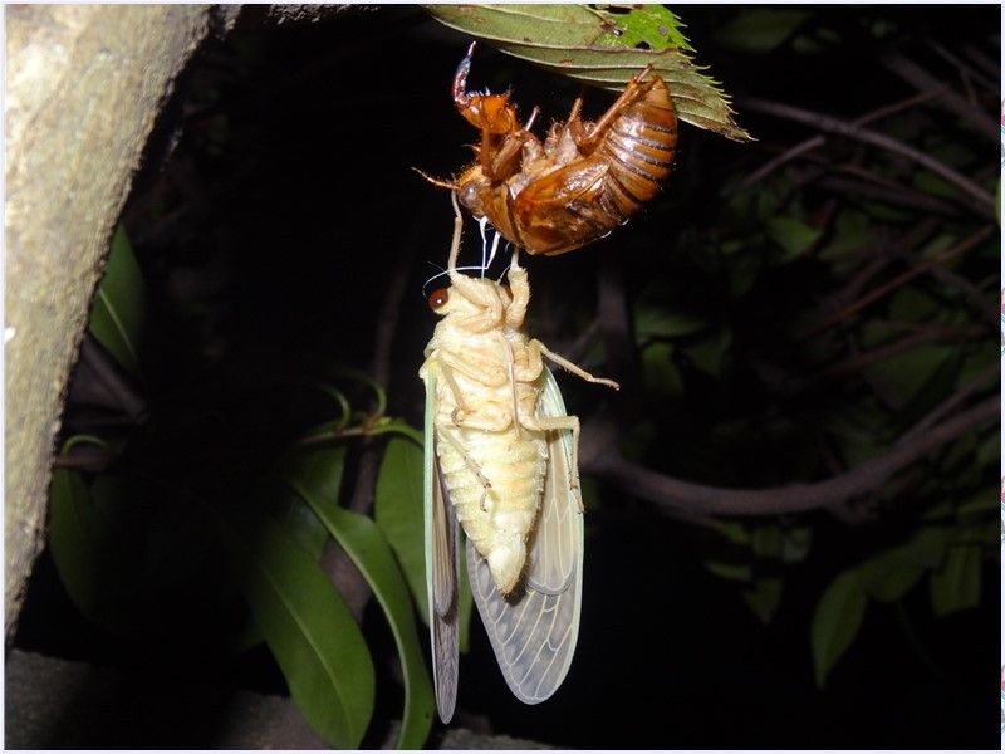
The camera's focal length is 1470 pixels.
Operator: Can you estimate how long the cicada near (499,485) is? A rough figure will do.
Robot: 2 inches.
